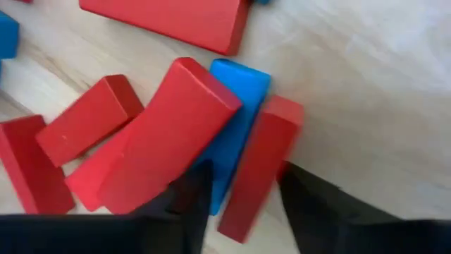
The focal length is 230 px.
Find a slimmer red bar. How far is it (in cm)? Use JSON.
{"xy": [257, 169], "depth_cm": 8.5}
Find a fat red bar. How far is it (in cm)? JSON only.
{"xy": [165, 137], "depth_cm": 9.6}
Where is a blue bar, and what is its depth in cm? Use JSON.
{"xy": [232, 134], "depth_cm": 9.9}
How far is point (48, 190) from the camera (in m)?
0.162
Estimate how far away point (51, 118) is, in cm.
15.0
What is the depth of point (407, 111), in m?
0.088
